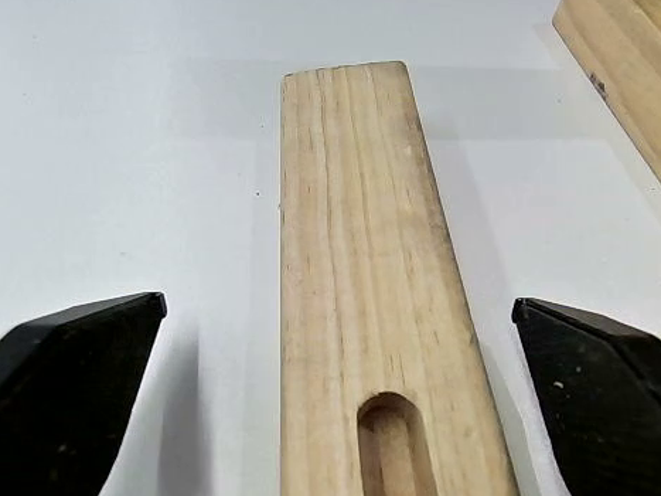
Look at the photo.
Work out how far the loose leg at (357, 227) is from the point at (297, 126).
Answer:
3.7 centimetres
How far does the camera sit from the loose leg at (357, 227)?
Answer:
9.6 centimetres
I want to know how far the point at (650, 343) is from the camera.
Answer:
6.4 centimetres
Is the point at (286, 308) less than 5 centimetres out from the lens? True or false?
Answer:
false
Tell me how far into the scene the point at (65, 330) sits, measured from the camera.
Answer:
6.7 centimetres
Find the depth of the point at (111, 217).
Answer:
12.6 centimetres
